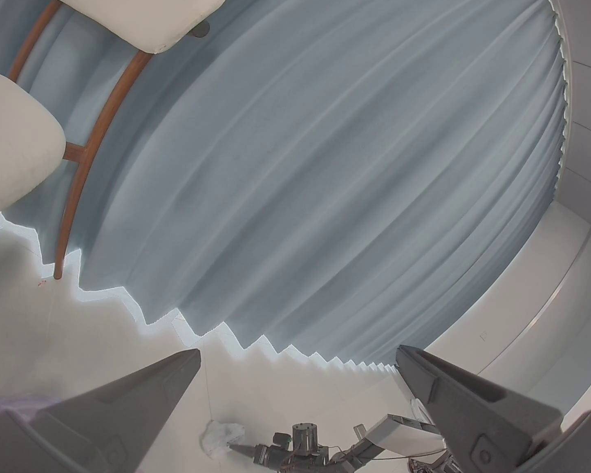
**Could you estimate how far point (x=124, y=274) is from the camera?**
I'd estimate 50.4 centimeters.

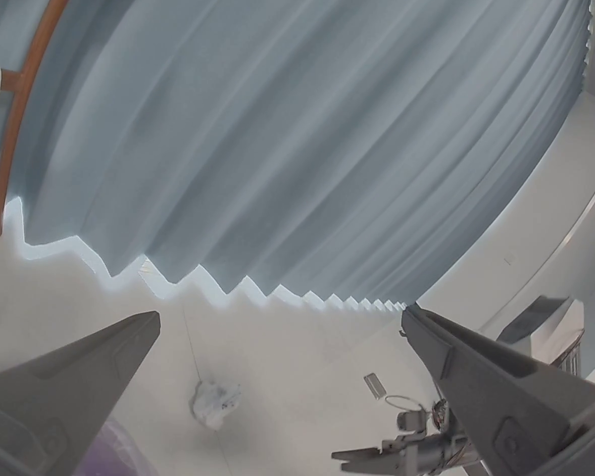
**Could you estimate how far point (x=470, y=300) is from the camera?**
I'd estimate 207.9 centimeters.

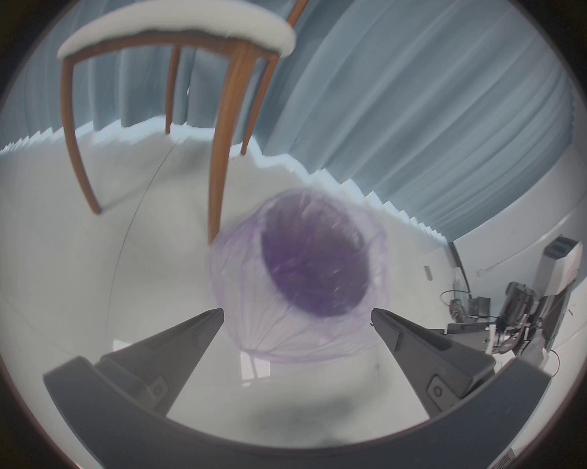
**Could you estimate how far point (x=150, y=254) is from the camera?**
I'd estimate 30.6 centimeters.

